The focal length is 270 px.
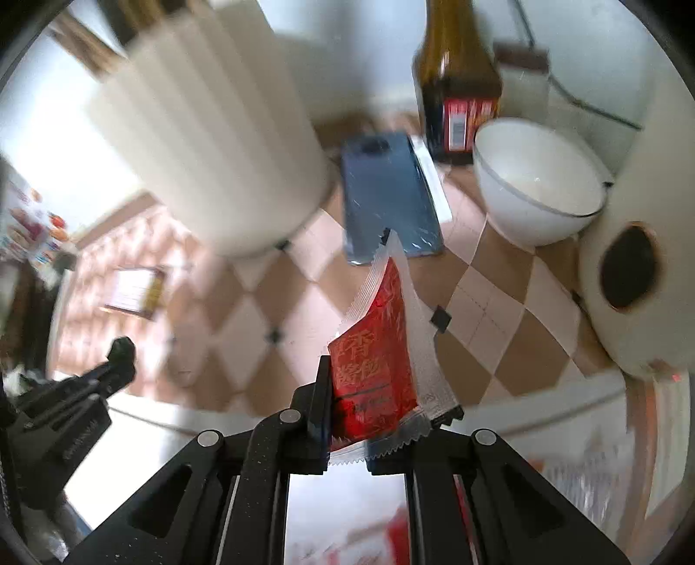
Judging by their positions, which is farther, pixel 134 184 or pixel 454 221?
pixel 134 184

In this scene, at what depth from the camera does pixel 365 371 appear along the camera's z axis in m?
0.081

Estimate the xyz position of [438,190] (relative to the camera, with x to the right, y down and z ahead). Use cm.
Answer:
(8.8, -10.0, 23.4)

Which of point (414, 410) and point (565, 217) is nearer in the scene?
point (414, 410)

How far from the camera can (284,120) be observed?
0.166m

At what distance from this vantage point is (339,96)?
274 millimetres

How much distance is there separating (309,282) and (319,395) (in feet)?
0.464

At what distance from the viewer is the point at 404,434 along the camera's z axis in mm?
66

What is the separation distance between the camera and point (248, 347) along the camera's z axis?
203 millimetres

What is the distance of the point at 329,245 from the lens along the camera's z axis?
0.750 feet

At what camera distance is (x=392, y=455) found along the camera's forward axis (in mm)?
66

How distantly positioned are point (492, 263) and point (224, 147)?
22.3 centimetres

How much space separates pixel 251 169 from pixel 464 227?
182 mm

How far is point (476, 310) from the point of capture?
0.188 m

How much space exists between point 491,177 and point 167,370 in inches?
12.82

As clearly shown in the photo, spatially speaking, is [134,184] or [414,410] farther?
[134,184]

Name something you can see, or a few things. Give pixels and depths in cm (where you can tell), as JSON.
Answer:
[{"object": "brown bottle", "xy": [456, 87], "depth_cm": 17.6}, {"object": "cream appliance", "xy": [639, 278]}, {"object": "blue phone", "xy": [387, 204]}, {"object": "white bowl", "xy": [534, 191], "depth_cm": 21.8}, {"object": "tall cream ribbed holder", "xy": [209, 144], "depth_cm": 14.2}, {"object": "red sauce sachet", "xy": [374, 361], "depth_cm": 8.0}]

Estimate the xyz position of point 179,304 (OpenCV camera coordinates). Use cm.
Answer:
(-17.0, 0.9, 23.6)
